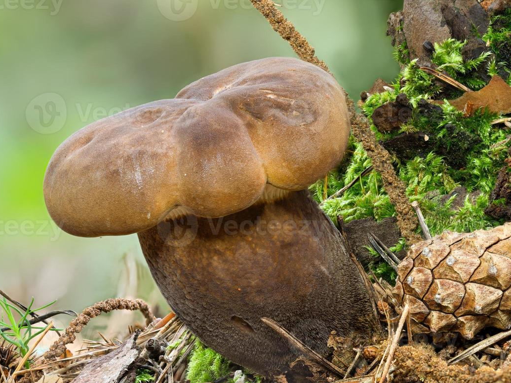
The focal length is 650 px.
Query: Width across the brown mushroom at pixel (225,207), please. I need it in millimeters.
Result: ~69 mm.
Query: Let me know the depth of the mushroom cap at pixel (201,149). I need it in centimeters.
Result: ~12.7 cm.
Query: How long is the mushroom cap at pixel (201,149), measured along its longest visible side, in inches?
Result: ~2.5 in.
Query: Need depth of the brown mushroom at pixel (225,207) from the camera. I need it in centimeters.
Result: ~12.9 cm.
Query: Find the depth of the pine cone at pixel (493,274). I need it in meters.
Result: ~0.138 m.
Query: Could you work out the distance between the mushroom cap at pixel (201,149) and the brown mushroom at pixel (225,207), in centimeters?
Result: ~1.2 cm.
